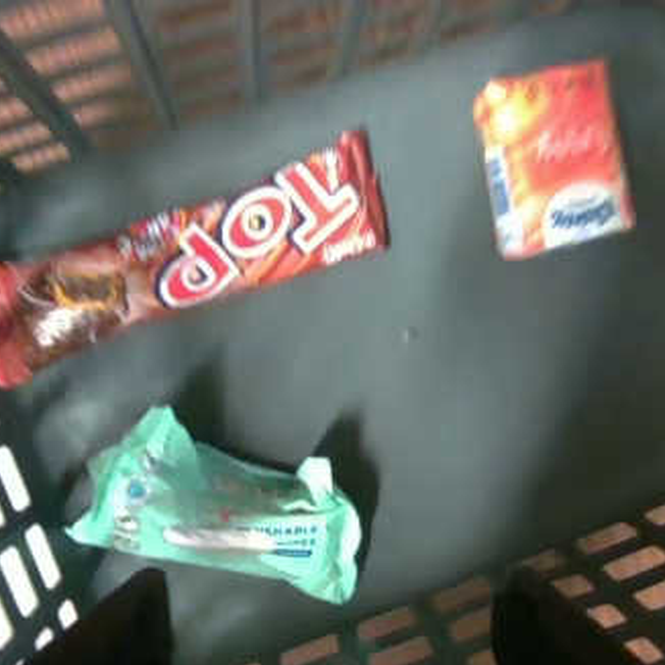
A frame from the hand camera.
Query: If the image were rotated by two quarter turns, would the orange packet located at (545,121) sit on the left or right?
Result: Left
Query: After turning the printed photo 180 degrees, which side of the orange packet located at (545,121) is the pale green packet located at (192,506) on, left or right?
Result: Right
